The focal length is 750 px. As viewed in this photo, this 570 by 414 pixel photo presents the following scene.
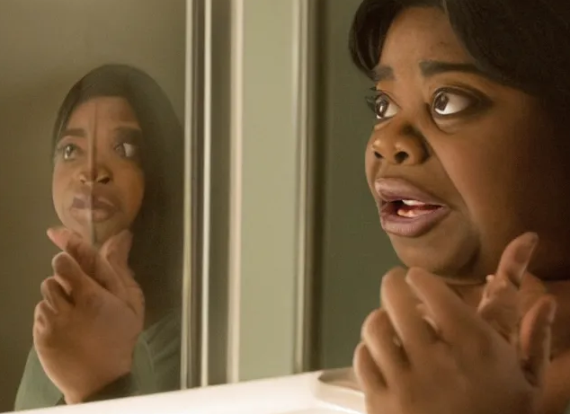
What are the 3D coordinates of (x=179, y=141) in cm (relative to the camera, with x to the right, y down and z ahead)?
(-16, -10, 111)

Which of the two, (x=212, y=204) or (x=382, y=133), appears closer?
(x=382, y=133)

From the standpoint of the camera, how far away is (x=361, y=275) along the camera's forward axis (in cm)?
101

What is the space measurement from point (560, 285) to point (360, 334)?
28cm

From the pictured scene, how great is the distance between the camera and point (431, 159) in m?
0.87

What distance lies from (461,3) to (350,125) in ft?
0.86

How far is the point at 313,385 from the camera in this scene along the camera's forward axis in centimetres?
116

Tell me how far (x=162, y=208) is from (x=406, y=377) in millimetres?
451

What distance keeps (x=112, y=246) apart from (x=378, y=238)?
0.37 m

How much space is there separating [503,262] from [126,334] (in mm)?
547

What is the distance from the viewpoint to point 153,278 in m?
1.09

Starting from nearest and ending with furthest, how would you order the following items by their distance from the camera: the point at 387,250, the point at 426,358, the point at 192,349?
the point at 426,358 < the point at 387,250 < the point at 192,349

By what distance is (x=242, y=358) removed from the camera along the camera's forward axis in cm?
117

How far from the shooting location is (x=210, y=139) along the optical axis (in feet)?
3.72

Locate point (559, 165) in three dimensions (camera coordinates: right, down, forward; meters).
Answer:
(0.27, -0.04, 0.75)

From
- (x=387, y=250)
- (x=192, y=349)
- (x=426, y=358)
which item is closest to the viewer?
(x=426, y=358)

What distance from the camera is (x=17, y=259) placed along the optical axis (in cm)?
98

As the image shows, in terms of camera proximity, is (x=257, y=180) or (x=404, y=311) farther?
(x=257, y=180)

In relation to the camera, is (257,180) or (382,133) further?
(257,180)

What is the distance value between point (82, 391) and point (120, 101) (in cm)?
41

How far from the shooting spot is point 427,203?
2.89 ft

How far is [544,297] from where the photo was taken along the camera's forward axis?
0.76 m

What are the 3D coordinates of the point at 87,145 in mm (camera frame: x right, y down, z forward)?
(-270, -84, 1033)
